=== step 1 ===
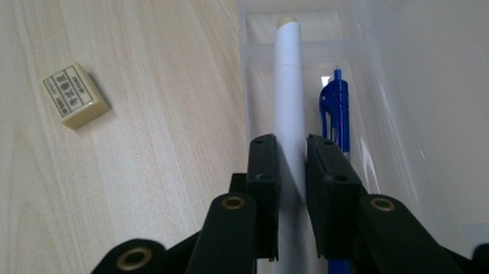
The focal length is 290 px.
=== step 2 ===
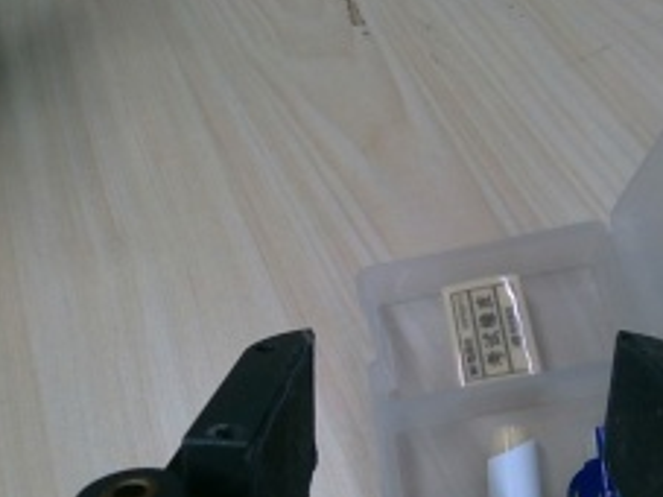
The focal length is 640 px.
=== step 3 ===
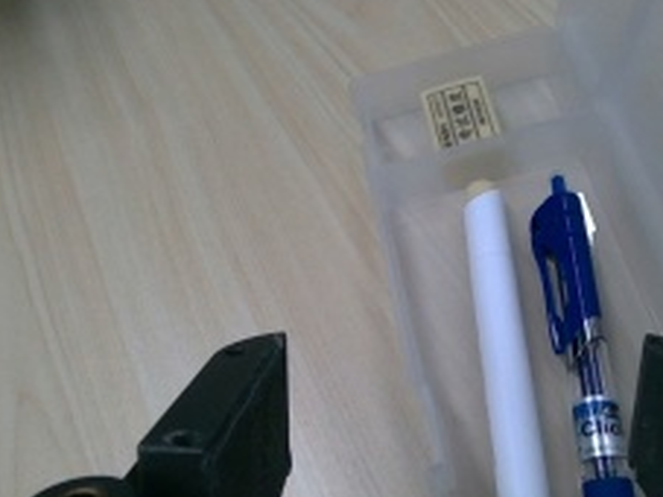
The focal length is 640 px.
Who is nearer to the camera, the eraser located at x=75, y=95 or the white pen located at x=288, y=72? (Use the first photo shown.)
The white pen.
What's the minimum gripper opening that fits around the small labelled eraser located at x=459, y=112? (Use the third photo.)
0.8 inches.
